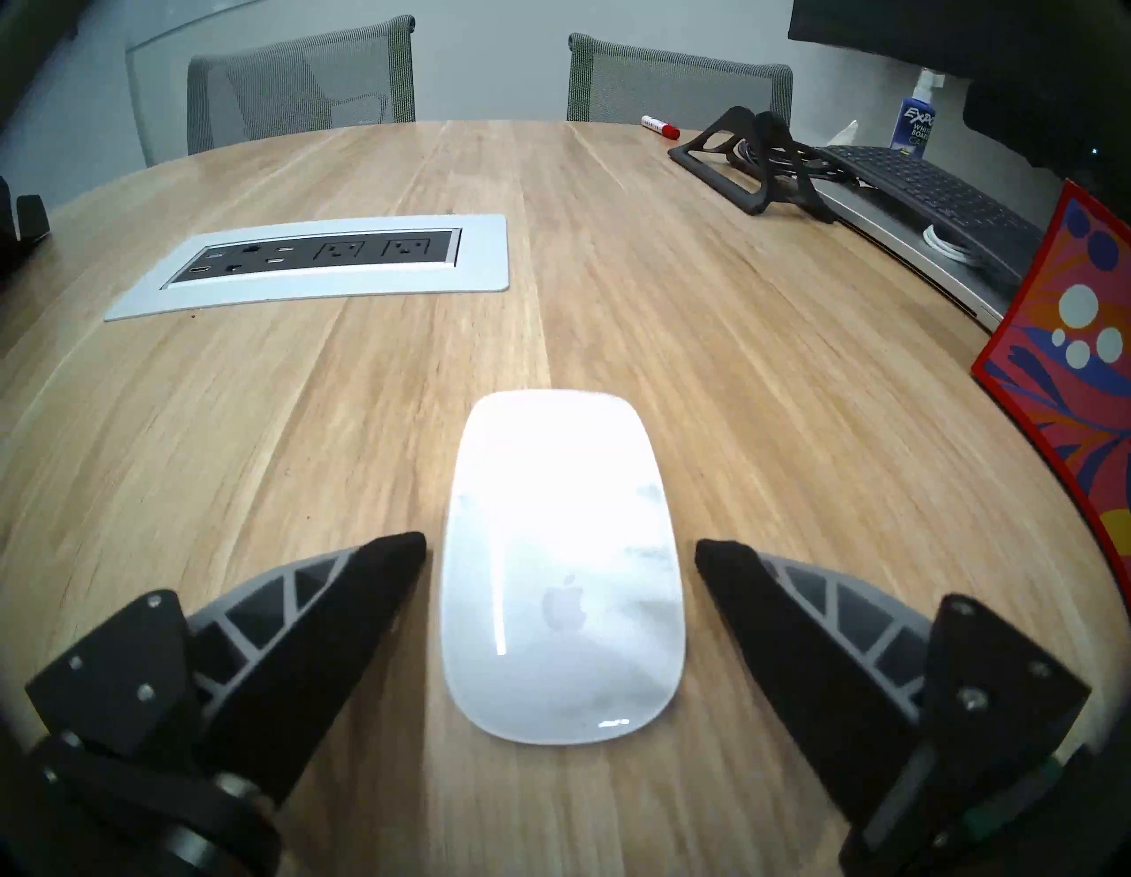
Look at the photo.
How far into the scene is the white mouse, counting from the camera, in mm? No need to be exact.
101
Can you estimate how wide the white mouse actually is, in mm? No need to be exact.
58
